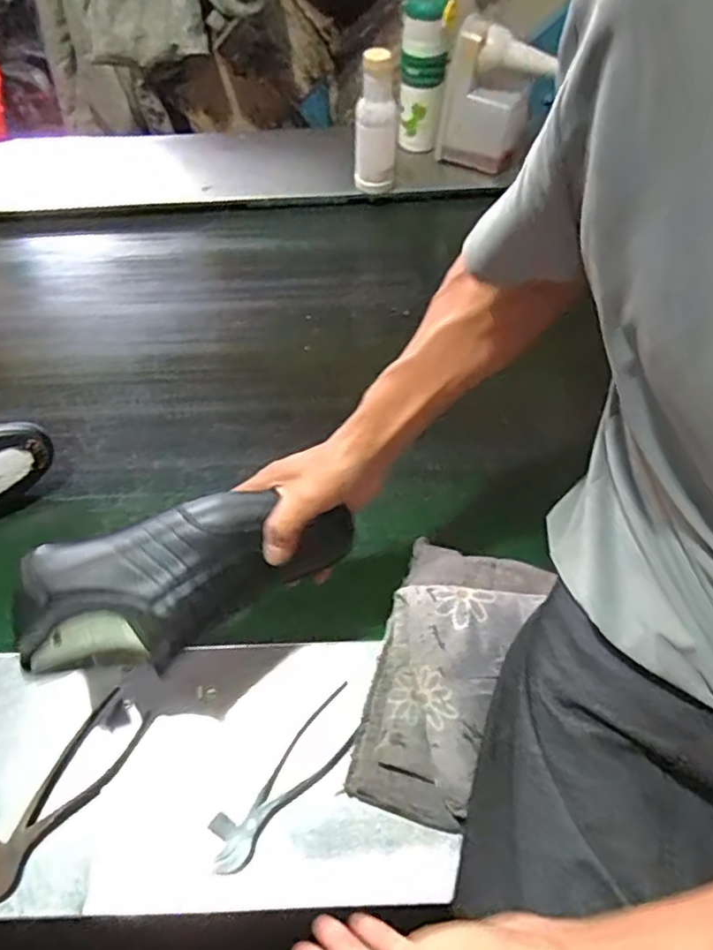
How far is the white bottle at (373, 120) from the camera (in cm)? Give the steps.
Edges: (375, 47), (375, 194)
Real span ≈ 23.6 cm
Span in the image = 194 - 47 = 147 px
Focal length ≈ 620 px
Distance from the camera = focal length · real span / span in the image = 620 · 23.6 / 147 = 99.5 cm
